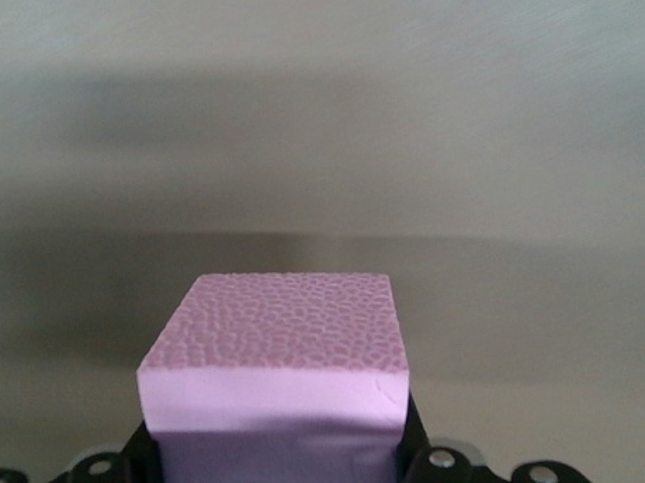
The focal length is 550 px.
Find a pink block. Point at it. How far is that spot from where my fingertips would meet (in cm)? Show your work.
Where the fingertips would meet: at (288, 405), depth ~ 16.4 cm
Pink block: at (274, 374), depth ~ 11.2 cm
Ahead = object depth - fingertip depth = 11.2 - 16.4 = -5.2 cm
Right of the fingertips ~ 0.1 cm
Down from the fingertips ~ -2.5 cm
Straight-line distance = sqrt(ahead**2 + right**2 + down**2) = sqrt((-5.2)**2 + 0.1**2 + (-2.5)**2) = 5.8 cm
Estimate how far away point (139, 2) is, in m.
0.215
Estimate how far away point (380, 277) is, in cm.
15.8
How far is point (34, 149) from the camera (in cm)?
23.5
